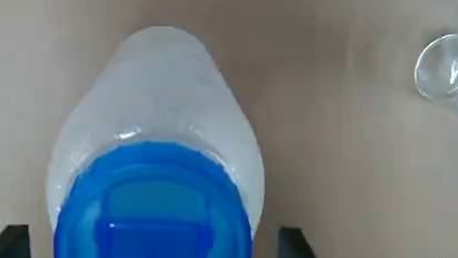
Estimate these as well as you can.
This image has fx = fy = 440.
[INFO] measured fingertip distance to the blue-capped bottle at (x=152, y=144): 4.1 cm
